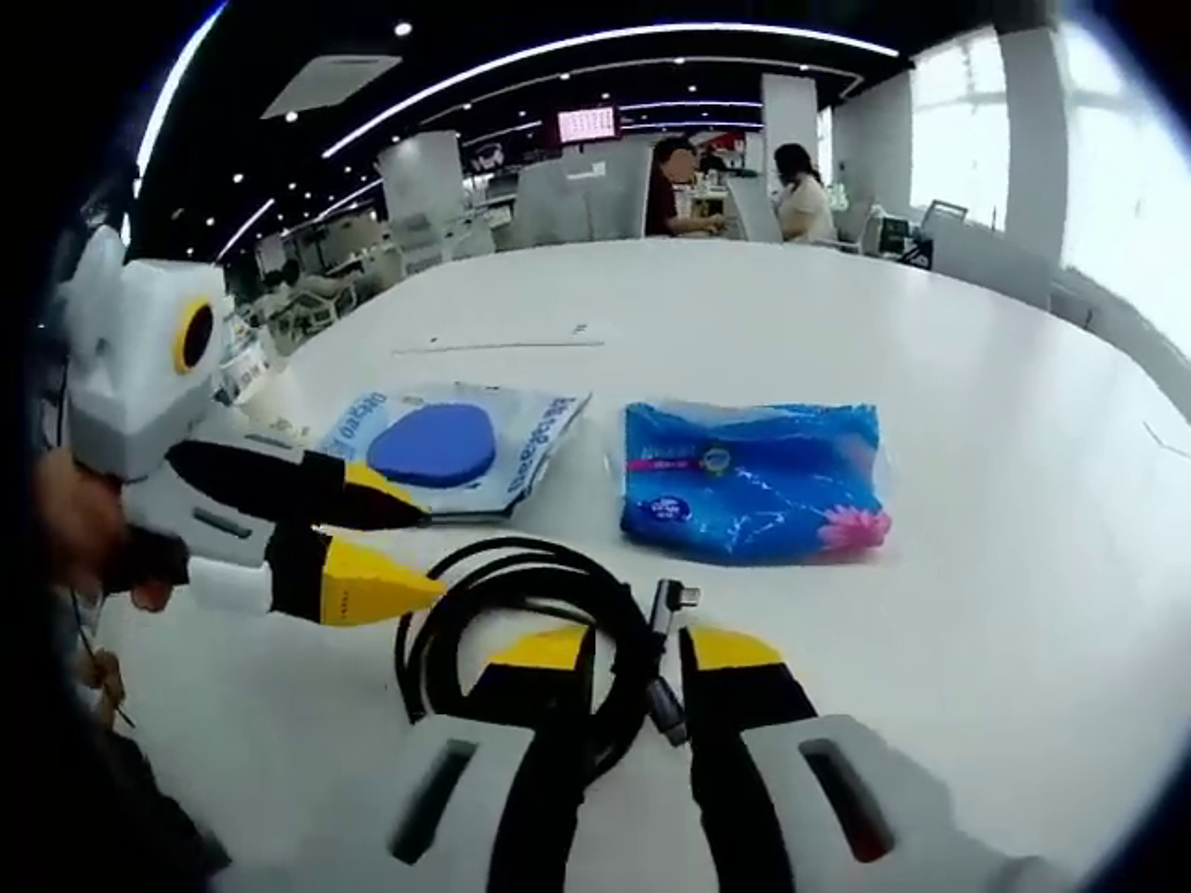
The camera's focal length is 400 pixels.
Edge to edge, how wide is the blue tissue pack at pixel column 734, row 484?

7.8 cm

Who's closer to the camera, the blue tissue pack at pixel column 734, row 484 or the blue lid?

the blue tissue pack

